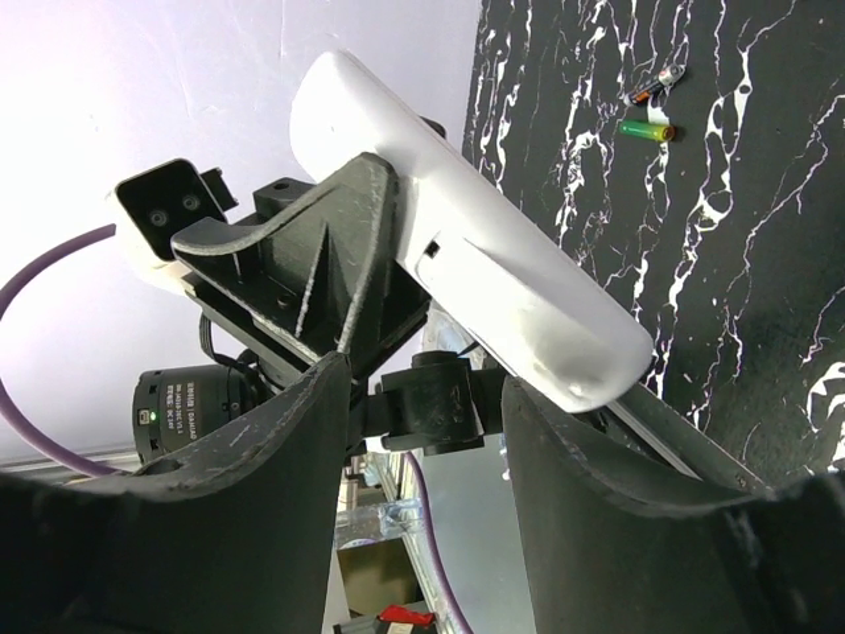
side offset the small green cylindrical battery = 15 cm to the right
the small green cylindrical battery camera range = 36 cm
